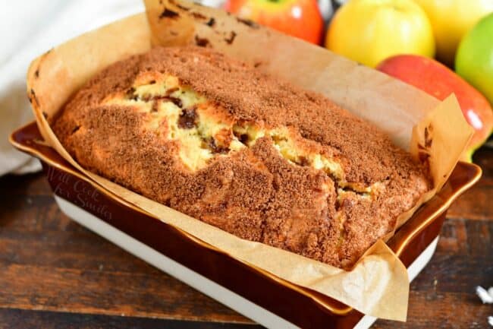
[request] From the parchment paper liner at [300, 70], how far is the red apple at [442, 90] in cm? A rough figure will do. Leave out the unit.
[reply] 9
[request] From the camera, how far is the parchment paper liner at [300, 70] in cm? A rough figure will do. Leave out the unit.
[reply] 54
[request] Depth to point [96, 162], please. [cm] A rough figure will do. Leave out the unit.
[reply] 48
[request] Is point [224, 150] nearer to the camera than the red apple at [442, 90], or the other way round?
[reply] point [224, 150]
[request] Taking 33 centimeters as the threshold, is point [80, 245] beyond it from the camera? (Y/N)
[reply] Y.
